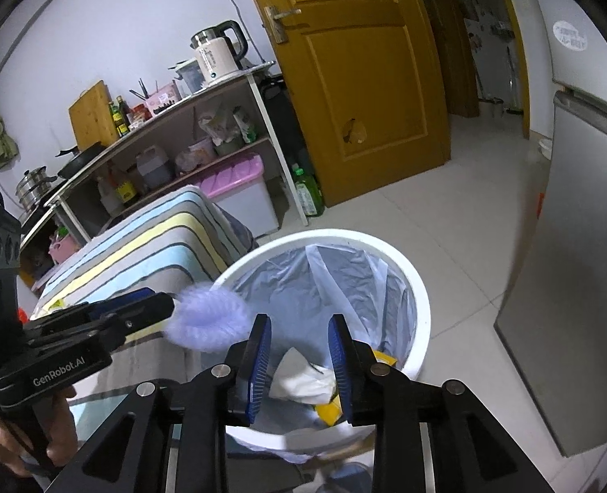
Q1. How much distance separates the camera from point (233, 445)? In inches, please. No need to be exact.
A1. The camera is separated from point (233, 445) by 7 inches.

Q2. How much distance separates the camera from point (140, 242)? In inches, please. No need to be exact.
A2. The camera is separated from point (140, 242) by 14 inches.

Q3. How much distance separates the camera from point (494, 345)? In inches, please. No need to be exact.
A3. The camera is separated from point (494, 345) by 20 inches.

